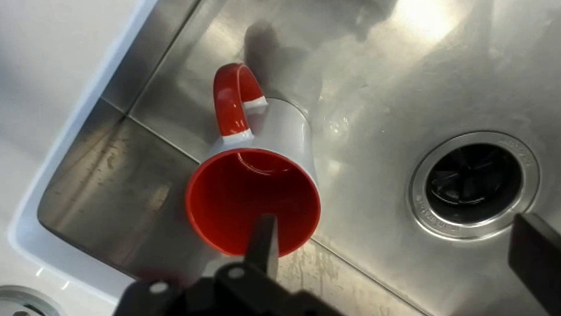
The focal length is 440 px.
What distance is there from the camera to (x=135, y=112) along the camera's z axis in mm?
375

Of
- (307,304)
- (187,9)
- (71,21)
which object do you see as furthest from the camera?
(187,9)

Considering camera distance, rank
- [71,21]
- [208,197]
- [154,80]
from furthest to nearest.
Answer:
[154,80]
[208,197]
[71,21]

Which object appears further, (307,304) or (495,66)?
(495,66)

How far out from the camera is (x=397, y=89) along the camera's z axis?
35.3 centimetres

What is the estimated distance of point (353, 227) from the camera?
1.409 feet

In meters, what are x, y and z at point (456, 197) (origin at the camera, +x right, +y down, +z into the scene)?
(0.172, 0.038, 0.412)

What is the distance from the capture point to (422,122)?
1.202 ft

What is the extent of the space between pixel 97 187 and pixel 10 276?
7.5cm

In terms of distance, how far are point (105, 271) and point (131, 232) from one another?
0.040 meters

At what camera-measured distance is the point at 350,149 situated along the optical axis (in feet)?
1.264

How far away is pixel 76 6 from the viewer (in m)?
0.174

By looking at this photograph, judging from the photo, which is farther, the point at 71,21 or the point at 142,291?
the point at 71,21

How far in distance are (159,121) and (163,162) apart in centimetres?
4.0

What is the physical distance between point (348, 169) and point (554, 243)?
27.3 centimetres

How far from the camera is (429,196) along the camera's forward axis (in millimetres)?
407

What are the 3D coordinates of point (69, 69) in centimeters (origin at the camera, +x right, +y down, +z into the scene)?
(-8.5, -3.5, 18.5)

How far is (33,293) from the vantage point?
0.243m

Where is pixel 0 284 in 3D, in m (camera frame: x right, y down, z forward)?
(-0.148, 0.068, 0.242)

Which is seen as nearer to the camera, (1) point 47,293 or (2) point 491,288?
(1) point 47,293

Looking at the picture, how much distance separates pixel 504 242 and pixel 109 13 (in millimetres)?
407

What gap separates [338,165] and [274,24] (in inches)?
5.34

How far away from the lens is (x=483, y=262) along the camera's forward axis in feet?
1.436
